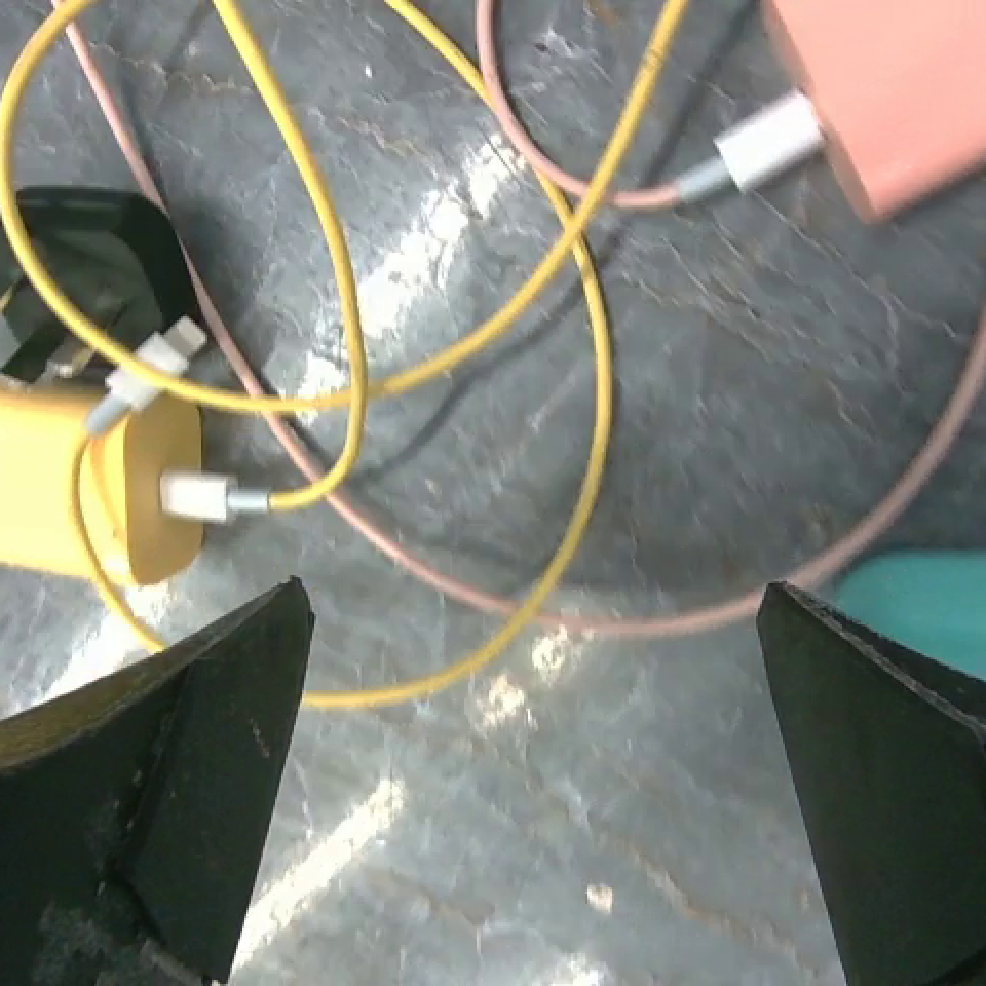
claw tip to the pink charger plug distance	10.6cm
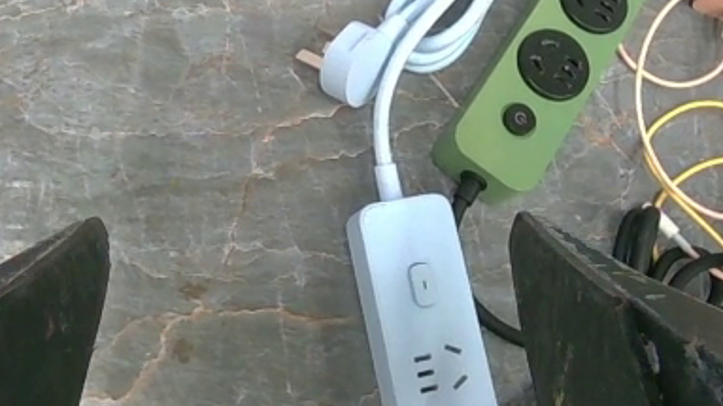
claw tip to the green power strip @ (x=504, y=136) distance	21.1cm
